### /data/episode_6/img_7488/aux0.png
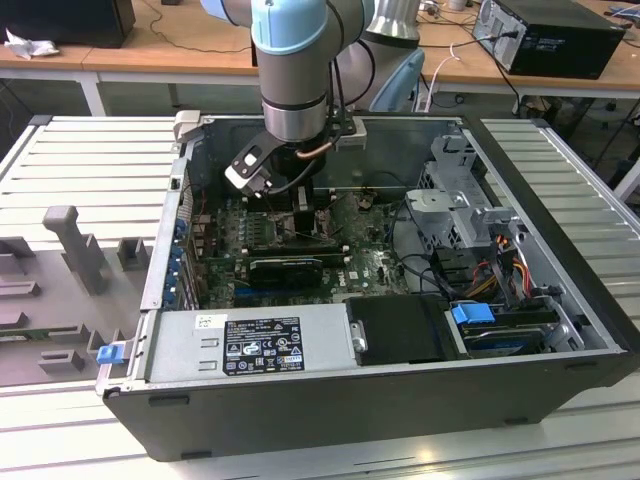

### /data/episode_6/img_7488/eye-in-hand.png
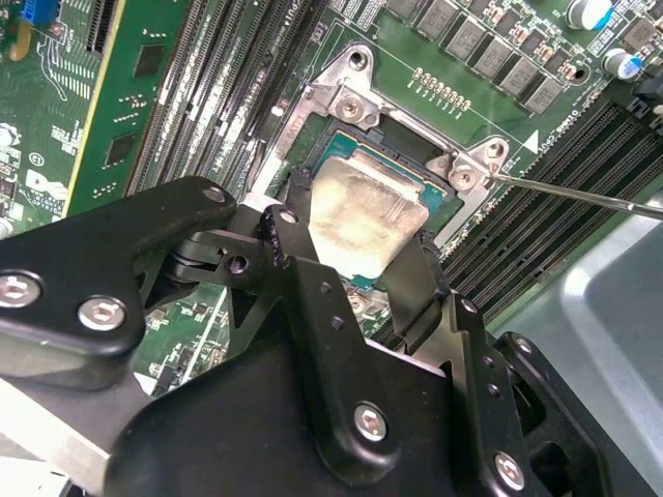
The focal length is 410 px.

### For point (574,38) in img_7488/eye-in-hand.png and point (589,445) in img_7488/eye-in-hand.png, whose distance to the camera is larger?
Point (574,38) in img_7488/eye-in-hand.png is the farther one.

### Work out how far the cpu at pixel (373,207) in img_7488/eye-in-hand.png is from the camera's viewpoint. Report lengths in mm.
Around 143mm.

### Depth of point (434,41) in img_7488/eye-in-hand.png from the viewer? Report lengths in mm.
Somewhere near 121mm.

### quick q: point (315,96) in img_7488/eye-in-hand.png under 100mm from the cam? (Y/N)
N

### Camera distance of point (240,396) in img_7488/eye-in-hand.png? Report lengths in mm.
About 63mm from the camera.

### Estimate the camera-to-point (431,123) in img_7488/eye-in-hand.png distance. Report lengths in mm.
It's about 135mm away.

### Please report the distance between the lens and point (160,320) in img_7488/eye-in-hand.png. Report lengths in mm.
Roughly 194mm from the viewpoint.

